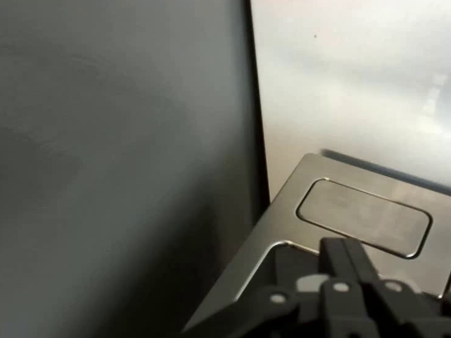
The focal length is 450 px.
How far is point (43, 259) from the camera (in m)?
0.204
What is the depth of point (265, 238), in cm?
23.0
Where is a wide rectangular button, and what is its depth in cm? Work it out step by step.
Pixel: (364, 218)
Endpoints: (307, 194), (424, 238)
Span in the image = sqrt((424 - 307)^2 + (238 - 194)^2) = 125 px
Actual span ≈ 6.4 cm
Distance = focal length * actual span / span in the image = 450 * 6.4 / 125 = 23.0 cm
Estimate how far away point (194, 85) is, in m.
0.240
